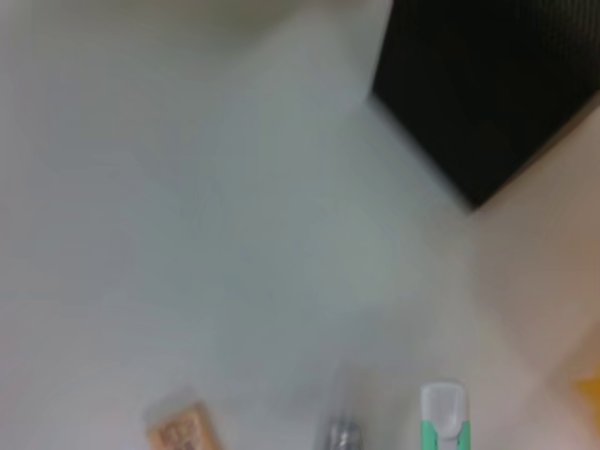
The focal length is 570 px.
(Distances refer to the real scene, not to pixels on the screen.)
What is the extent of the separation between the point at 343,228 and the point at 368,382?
6.6cm

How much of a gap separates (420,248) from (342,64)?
0.309ft

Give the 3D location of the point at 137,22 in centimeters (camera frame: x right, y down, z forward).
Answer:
(-8.0, -9.7, 27.2)

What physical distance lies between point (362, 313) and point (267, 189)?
6.9cm

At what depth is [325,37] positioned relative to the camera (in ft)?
0.89

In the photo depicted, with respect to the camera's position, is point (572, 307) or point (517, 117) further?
point (572, 307)

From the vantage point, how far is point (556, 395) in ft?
0.77

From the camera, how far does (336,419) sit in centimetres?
23.1

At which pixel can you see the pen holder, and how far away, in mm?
(487, 95), 189 mm

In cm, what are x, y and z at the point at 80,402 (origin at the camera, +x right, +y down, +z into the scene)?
(-9.2, 7.2, 23.3)

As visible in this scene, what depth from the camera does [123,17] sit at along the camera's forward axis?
0.894ft

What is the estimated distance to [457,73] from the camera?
194 millimetres

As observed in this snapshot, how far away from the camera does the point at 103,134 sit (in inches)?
10.21

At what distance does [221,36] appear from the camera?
0.889 feet

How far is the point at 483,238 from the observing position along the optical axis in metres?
0.25

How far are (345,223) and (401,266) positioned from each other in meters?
0.03

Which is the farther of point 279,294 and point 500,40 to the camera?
point 279,294

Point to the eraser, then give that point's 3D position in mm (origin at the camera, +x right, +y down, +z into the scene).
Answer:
[183,427], at (-48, 78, 223)

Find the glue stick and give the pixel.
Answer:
(344, 436)
